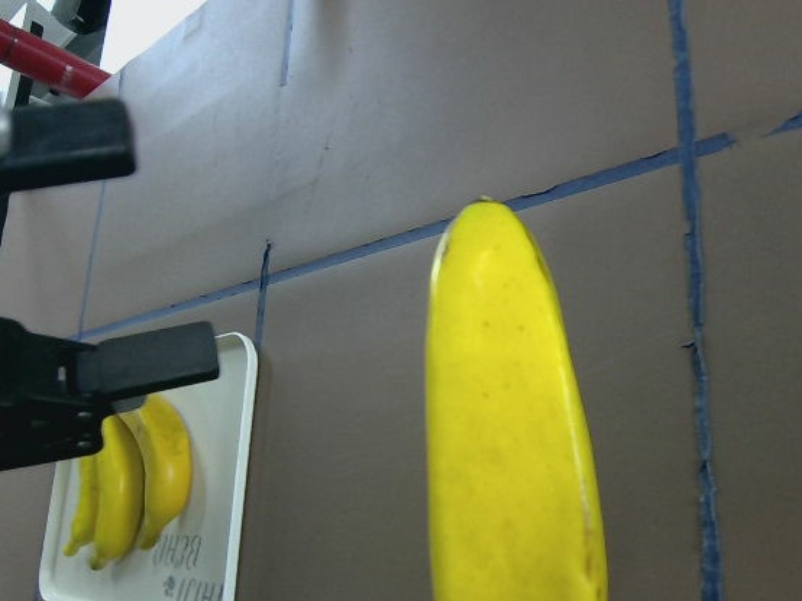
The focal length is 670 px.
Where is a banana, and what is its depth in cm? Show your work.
Position in the image: (518, 572)
Edge pixels: (428, 454), (590, 443)
Apparent size = √((590 − 428)² + (454 − 443)²) = 162 px
Real size ≈ 3.4 cm
Distance = focal length × real size / apparent size = 670 × 3.4 / 162 = 14.1 cm
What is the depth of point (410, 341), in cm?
48.5
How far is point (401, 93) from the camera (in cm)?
55.0
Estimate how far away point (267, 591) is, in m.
0.53
